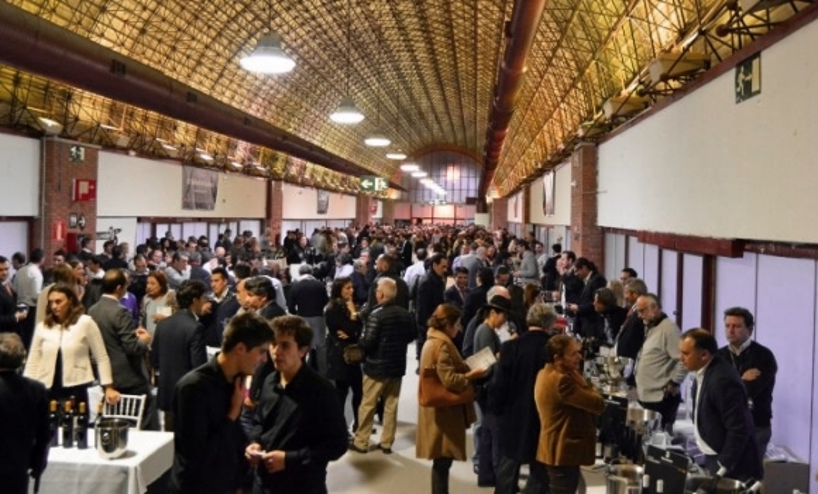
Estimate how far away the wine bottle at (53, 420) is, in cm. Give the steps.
Edge pixels: (54, 399), (54, 446)
Real size: about 31.9 cm
Size in pixels = 446 - 399 = 47 px
Focal length: about 850 px
Distance = focal length * real size / size in pixels = 850 * 31.9 / 47 = 576.9 cm
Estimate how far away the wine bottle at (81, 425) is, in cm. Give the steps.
Edge pixels: (83, 401), (80, 449)
Real size: about 31.5 cm
Size in pixels = sqrt((83 - 80)^2 + (449 - 401)^2) = 48 px
Distance = focal length * real size / size in pixels = 850 * 31.5 / 48 = 557.8 cm
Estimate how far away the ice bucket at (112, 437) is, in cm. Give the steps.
Edge pixels: (112, 417), (112, 458)
Real size: about 26.1 cm
Size in pixels = 458 - 417 = 41 px
Distance = focal length * real size / size in pixels = 850 * 26.1 / 41 = 541.1 cm
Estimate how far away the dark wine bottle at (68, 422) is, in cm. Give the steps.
Edge pixels: (68, 398), (66, 447)
Real size: about 32.7 cm
Size in pixels = sqrt((68 - 66)^2 + (447 - 398)^2) = 49 px
Distance = focal length * real size / size in pixels = 850 * 32.7 / 49 = 567.2 cm
